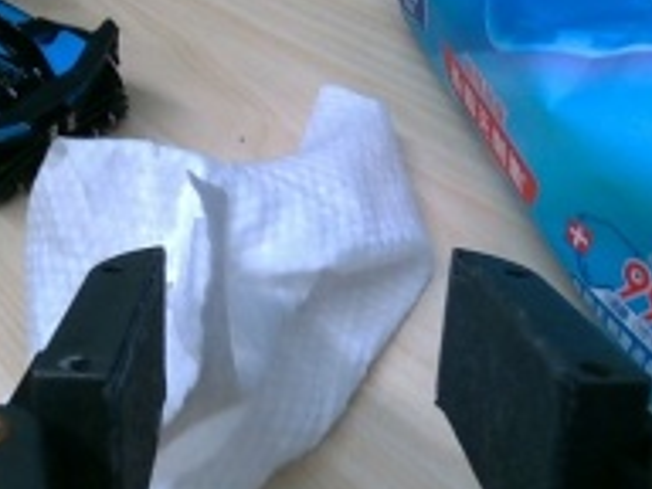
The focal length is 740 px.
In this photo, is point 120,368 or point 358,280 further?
point 358,280

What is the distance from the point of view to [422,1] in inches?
8.54

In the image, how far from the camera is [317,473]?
0.155 m

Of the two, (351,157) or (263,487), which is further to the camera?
(351,157)

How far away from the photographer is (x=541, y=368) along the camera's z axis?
0.078 m

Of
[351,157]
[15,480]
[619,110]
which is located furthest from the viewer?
[351,157]

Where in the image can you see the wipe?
(246, 303)

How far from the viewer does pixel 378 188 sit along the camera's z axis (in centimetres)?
19.5

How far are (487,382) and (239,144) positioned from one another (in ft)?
0.506

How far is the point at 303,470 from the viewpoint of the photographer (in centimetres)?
15.6

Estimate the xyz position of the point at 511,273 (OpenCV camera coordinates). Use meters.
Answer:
(0.023, 0.004, 0.098)

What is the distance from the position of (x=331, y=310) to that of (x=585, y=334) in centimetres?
9.4

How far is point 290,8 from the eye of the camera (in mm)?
281

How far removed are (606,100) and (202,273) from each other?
0.085 metres

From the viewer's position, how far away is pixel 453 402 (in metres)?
0.103

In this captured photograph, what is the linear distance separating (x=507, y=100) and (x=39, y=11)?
22.2 centimetres

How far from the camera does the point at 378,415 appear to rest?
0.537 ft

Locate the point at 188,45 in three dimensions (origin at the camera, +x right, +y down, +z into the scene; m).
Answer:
(-0.052, -0.074, 0.273)
